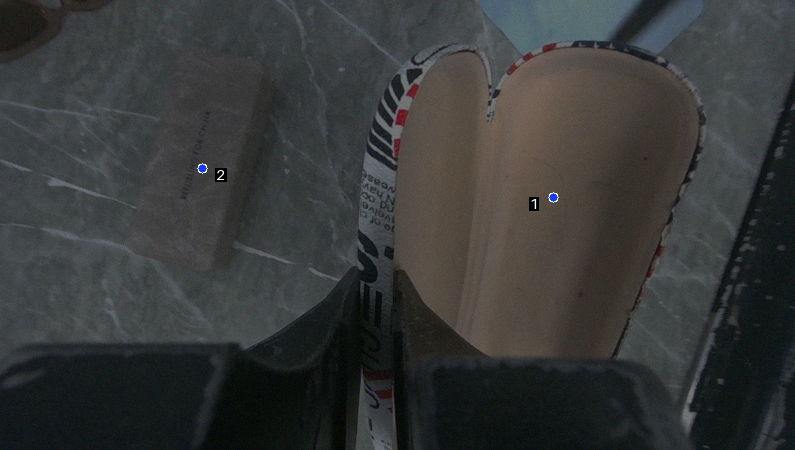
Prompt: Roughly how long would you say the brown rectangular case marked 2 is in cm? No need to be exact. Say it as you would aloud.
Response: Sixteen centimetres

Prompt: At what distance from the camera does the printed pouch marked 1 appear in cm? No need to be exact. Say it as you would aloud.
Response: Fifteen centimetres

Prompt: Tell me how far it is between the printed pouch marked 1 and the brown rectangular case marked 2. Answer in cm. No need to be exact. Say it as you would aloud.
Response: Twenty-five centimetres

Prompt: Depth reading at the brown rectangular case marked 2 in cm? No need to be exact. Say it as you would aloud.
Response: Twenty-nine centimetres

